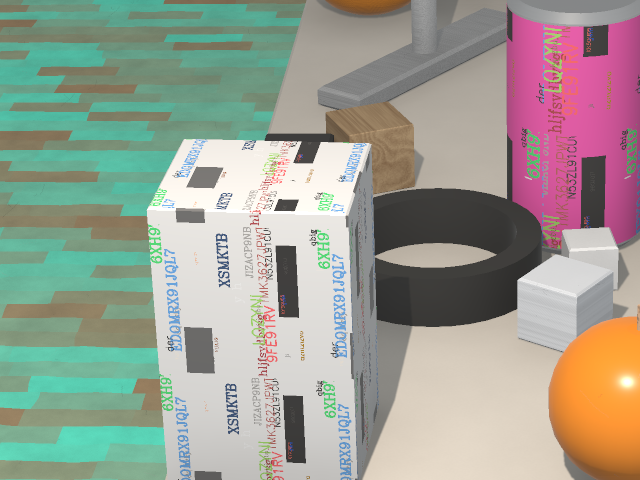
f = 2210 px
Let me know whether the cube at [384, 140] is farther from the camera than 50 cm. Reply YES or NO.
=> YES
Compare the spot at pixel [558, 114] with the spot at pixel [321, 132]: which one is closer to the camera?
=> The spot at pixel [558, 114] sits closer.
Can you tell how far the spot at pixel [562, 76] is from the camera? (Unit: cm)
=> Roughly 101.2 cm.
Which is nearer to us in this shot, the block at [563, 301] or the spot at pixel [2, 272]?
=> The block at [563, 301] is closer to the camera.
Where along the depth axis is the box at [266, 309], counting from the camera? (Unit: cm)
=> Approximately 84.2 cm.
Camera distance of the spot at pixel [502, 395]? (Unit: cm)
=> Roughly 93.5 cm from the viewpoint.
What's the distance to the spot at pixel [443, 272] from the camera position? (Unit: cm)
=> 98.9 cm.
